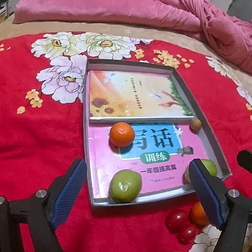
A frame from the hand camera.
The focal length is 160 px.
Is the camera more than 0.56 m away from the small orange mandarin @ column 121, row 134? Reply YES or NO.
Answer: NO
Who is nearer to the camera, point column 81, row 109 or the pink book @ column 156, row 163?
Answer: the pink book @ column 156, row 163
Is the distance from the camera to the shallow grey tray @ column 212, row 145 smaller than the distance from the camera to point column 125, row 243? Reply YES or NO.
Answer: NO
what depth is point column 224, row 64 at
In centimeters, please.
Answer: 58.0 cm
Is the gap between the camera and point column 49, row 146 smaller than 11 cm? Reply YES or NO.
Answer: NO
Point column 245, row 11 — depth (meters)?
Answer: 1.152 m
